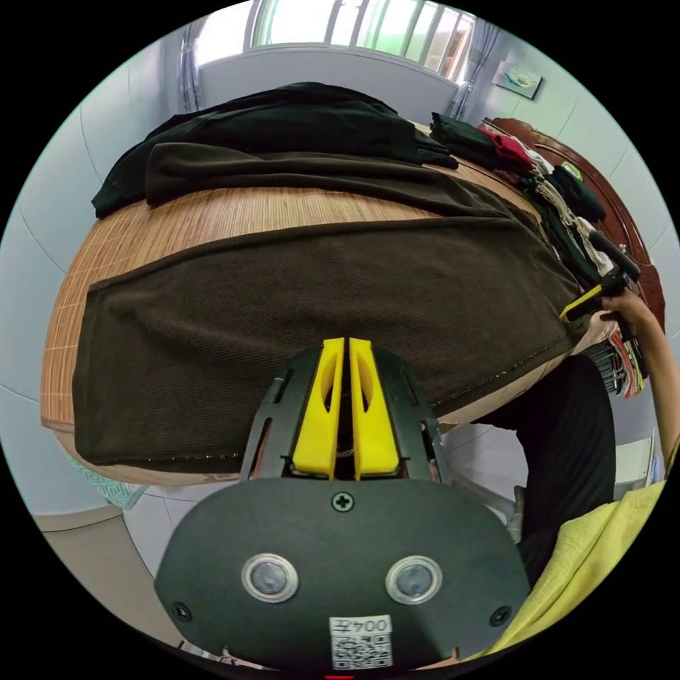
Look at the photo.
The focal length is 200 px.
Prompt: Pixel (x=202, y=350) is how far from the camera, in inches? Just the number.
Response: 6.3

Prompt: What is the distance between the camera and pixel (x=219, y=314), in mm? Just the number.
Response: 178

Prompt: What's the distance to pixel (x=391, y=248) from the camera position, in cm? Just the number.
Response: 24.8

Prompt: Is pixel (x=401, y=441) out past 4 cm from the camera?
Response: yep

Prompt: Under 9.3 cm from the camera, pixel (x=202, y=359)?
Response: nope

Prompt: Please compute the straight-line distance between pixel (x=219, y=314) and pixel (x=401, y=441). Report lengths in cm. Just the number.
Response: 19.5

